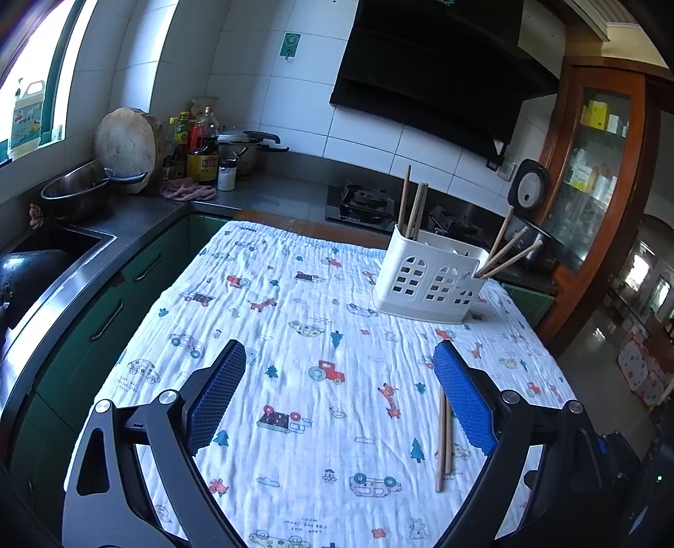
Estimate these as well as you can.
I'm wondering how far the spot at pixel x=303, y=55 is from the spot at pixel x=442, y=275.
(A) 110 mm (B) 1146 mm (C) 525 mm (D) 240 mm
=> (B) 1146 mm
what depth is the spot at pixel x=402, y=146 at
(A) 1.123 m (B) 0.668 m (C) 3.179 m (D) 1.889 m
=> (A) 1.123 m
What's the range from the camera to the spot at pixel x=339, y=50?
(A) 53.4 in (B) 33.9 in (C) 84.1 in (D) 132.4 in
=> (B) 33.9 in
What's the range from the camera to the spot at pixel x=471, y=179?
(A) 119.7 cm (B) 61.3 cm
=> (A) 119.7 cm
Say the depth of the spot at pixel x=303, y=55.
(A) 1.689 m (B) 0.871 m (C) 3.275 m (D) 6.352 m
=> (B) 0.871 m
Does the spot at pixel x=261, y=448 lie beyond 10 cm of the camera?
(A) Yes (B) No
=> (A) Yes
